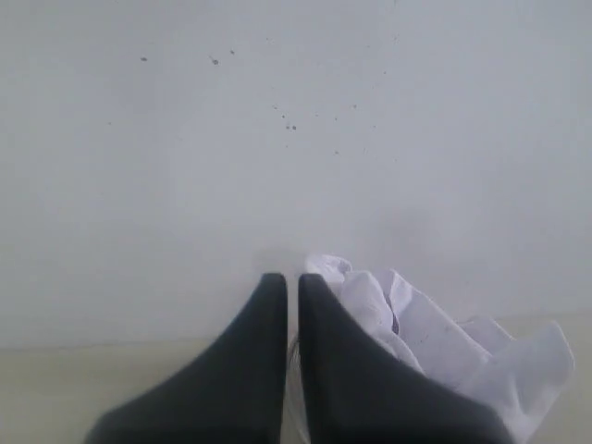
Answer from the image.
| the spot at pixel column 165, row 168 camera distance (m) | 0.61 |
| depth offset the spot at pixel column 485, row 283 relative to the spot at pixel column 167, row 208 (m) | 0.10 |
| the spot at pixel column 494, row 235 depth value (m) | 0.70 |
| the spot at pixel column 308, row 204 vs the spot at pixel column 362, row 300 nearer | spot at pixel column 362, row 300 |
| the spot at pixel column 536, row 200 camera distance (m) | 0.69 |
